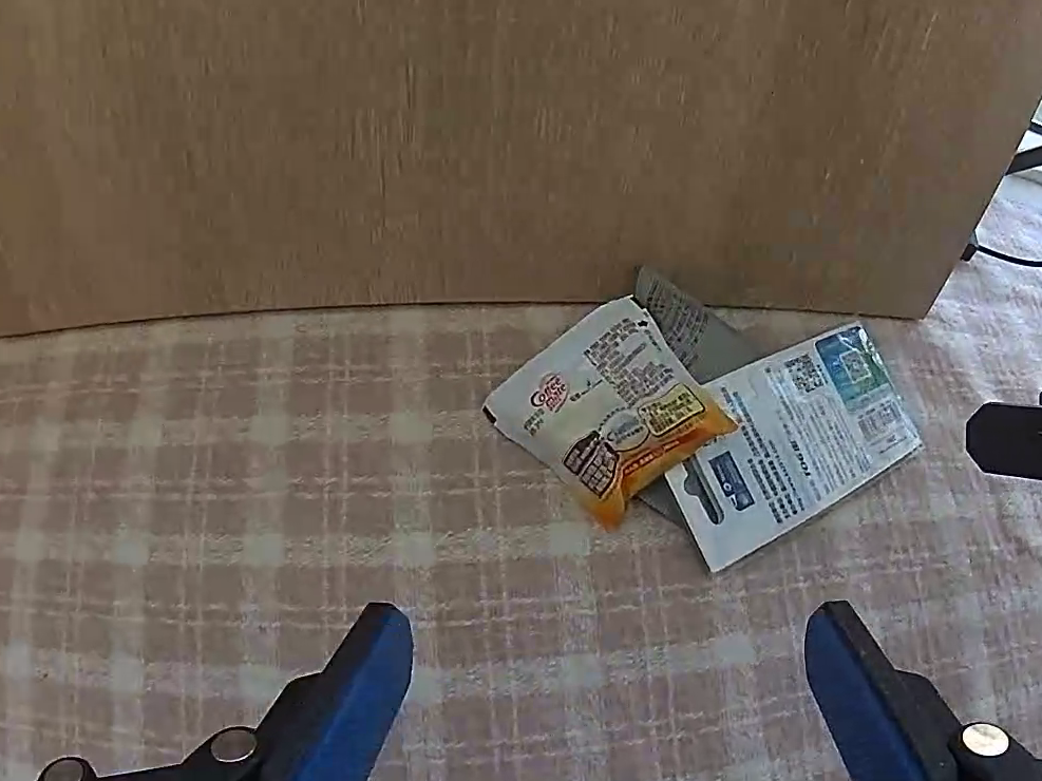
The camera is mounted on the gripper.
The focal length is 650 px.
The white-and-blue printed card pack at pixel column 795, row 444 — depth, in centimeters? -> Looks like 20.7 cm.
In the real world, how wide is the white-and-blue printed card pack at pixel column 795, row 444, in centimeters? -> That'd be about 5.4 cm.
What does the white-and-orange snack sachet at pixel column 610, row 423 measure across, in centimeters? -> Somewhere near 5.2 cm.
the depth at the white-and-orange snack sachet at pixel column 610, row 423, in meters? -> Roughly 0.190 m from the viewpoint.
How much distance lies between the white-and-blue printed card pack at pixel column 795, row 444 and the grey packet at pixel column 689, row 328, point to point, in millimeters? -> Around 52 mm.
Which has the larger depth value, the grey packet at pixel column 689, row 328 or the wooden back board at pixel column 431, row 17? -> the grey packet
